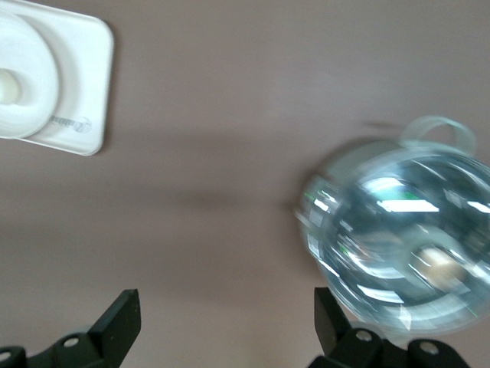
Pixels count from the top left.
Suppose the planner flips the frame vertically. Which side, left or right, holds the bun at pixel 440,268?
Right.
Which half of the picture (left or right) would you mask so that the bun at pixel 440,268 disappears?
Right.
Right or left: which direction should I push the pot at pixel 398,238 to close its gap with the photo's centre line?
Left.
